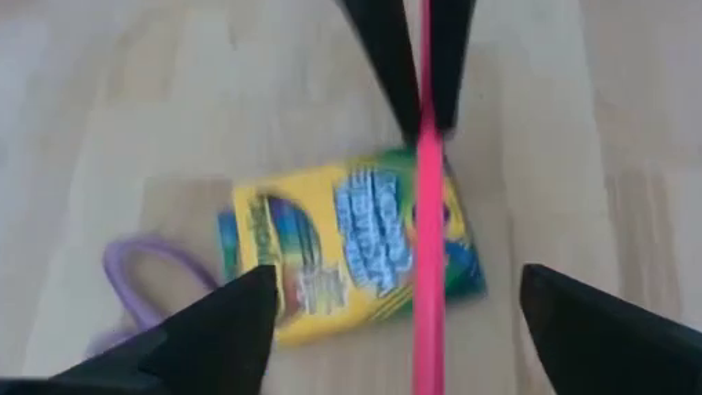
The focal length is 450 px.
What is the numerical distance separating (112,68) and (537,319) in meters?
0.277

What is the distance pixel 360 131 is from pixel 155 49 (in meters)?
0.141

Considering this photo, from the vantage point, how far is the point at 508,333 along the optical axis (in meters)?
0.189

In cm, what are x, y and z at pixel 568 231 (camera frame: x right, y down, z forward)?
(9.9, 1.5, 20.0)

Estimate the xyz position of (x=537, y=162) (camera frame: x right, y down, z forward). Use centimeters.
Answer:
(9.0, -1.7, 21.4)

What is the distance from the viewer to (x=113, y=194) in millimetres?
244

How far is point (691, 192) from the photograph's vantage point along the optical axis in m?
0.198

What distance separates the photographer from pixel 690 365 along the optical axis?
0.192 feet

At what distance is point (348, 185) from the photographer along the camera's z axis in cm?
19.4

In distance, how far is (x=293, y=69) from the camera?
0.832ft

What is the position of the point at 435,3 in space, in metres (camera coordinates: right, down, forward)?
(0.021, -0.049, 0.113)

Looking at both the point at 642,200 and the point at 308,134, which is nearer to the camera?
the point at 642,200

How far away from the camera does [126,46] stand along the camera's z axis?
0.912 feet

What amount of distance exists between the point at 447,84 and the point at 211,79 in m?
0.178

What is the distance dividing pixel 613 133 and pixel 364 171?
12.4 cm

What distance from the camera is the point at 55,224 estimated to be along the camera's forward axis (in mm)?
242

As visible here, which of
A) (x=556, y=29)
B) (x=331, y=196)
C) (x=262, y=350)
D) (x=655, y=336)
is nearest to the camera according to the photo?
(x=655, y=336)

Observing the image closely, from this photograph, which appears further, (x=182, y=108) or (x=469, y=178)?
(x=182, y=108)

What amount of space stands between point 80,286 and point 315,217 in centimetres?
13.2

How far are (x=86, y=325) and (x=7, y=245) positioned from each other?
0.230 ft

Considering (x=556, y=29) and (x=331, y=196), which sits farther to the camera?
(x=556, y=29)

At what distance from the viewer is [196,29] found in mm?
274

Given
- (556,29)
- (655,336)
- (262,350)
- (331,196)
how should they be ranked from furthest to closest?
(556,29) > (331,196) > (262,350) > (655,336)
